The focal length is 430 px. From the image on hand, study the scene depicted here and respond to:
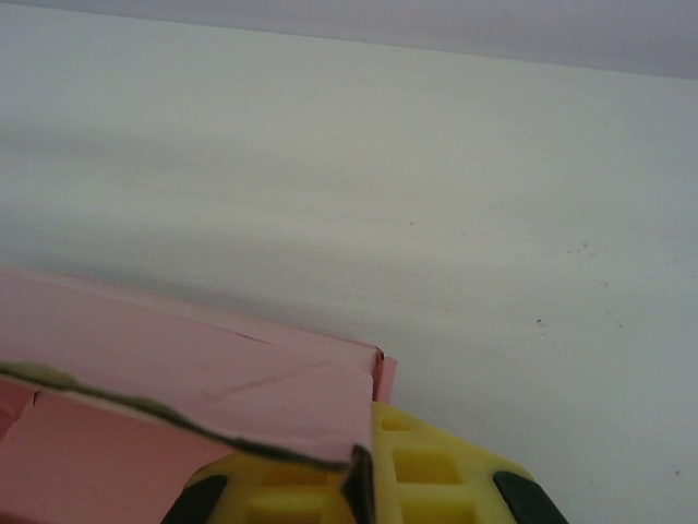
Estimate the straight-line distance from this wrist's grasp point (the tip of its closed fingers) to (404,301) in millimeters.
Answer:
141

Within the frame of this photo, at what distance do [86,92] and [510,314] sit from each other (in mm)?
379

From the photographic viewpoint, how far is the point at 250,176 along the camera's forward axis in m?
0.295

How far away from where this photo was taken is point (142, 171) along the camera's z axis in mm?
293

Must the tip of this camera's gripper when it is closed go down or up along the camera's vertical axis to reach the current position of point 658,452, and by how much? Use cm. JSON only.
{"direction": "down", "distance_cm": 4.8}

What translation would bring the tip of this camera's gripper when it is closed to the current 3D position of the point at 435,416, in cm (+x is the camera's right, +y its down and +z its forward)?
(3.7, 3.4, 9.7)

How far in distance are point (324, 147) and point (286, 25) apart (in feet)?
0.774

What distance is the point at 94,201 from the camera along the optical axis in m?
0.272

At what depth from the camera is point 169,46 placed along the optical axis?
42.1 centimetres

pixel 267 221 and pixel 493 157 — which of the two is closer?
pixel 267 221

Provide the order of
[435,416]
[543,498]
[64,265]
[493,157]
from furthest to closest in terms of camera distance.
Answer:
[493,157], [64,265], [435,416], [543,498]

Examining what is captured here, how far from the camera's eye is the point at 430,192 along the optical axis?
0.955 feet

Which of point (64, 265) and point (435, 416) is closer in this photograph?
point (435, 416)

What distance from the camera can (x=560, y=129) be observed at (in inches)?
13.79

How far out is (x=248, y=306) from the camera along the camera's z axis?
22.5cm

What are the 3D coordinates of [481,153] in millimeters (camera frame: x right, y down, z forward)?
(99, -82, 323)

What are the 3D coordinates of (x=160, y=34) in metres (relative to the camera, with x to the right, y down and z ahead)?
(-0.198, -0.237, 0.439)

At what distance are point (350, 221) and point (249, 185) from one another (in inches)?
2.99

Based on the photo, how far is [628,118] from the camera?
36.5 cm

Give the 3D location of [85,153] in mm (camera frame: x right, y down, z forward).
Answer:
(-192, -78, 304)

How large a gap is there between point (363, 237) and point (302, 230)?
0.038 metres

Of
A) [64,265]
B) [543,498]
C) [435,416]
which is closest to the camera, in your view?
[543,498]

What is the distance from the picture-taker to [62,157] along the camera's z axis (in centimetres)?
29.9

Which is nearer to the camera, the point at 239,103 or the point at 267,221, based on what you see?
the point at 267,221

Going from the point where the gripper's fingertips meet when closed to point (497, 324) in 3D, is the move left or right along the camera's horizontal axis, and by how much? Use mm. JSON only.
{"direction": "right", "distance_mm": 76}

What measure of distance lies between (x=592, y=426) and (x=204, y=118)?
1.083 ft

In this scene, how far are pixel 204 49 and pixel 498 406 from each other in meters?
0.415
